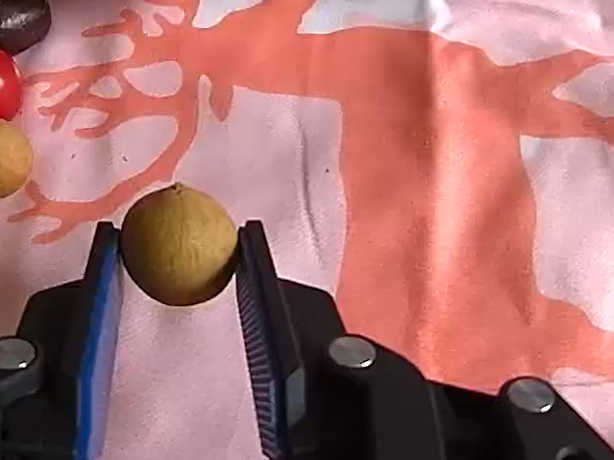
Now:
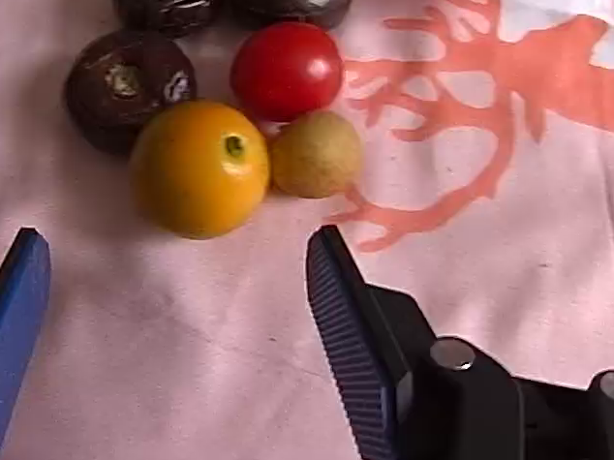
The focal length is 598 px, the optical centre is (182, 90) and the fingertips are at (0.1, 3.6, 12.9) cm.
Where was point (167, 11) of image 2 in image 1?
out of view
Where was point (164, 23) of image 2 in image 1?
out of view
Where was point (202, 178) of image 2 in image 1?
out of view
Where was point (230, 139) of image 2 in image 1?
out of view
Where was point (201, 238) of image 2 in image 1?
out of view
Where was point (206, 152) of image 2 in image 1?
out of view
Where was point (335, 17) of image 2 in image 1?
[29, 36]
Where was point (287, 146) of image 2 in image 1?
out of view
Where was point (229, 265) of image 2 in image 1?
out of view
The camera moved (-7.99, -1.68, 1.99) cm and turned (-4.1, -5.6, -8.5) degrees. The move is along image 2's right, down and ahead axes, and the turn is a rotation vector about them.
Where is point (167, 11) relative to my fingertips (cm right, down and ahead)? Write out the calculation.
Same point in image 1: out of view, so can't triangulate
Depth by eye ~ 19.0 cm
Right of the camera = (x - centre x) * depth / focal length = (167 - 182) * 19.0 / 598 = -0.5 cm
Down from the camera = (y - centre y) * depth / focal length = (11 - 90) * 19.0 / 598 = -2.5 cm
Offset = (right, down, depth) - fingertips = (-0.5, -2.5, 19.0) - (0.1, 3.6, 12.9) = (-0.6, -6.1, 6.1) cm
Would closing now pinch that exact spot? no
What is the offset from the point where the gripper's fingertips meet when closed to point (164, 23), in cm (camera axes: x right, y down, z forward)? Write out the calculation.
Same point in image 1: out of view, so can't triangulate
Depth by eye ~ 19.2 cm
Right of the camera = (x - centre x) * depth / focal length = (164 - 182) * 19.2 / 598 = -0.6 cm
Down from the camera = (y - centre y) * depth / focal length = (23 - 90) * 19.2 / 598 = -2.2 cm
Offset = (right, down, depth) - fingertips = (-0.6, -2.2, 19.2) - (0.1, 3.6, 12.9) = (-0.7, -5.8, 6.3) cm
Would closing now pinch that exact spot? no
